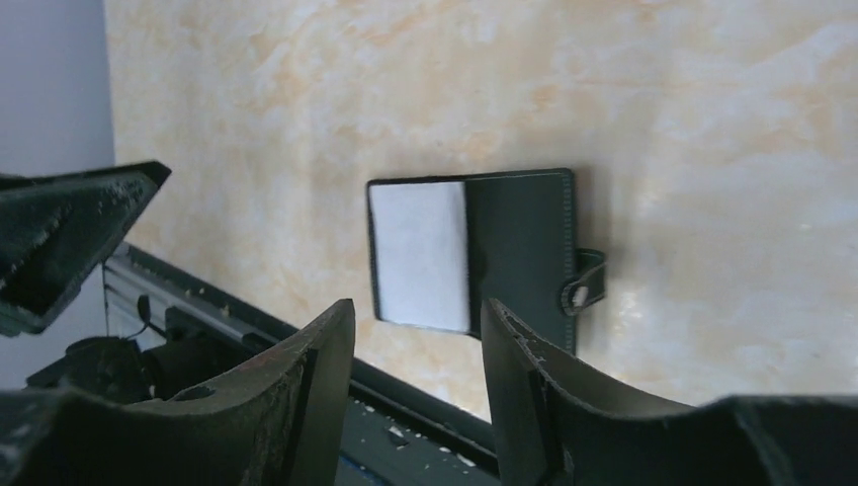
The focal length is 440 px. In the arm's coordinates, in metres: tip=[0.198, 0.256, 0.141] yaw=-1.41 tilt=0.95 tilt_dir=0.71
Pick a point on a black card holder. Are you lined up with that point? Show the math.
Black card holder: at (531, 270)
Spot straight below the gripper: (541, 267)
Offset right in the image ≈ -0.006 m
Offset up in the image ≈ -0.002 m
Image right, in the arm's axes = (cos(yaw), sin(yaw)) = (cos(-1.41), sin(-1.41)) = (0.160, -0.987)
Image up, in the arm's axes = (-sin(yaw), cos(yaw)) = (0.987, 0.160)
Move = offset right × image right + offset up × image up = -0.006 × (0.160, -0.987) + (-0.002) × (0.987, 0.160) = (-0.003, 0.006) m
Goal = tip + move = (0.198, 0.256) + (-0.003, 0.006) = (0.195, 0.262) m
Distance to move = √((-0.003)² + 0.006²) = 0.007 m
Lined up (within 0.02 m)? 0.007 < 0.02, so yes
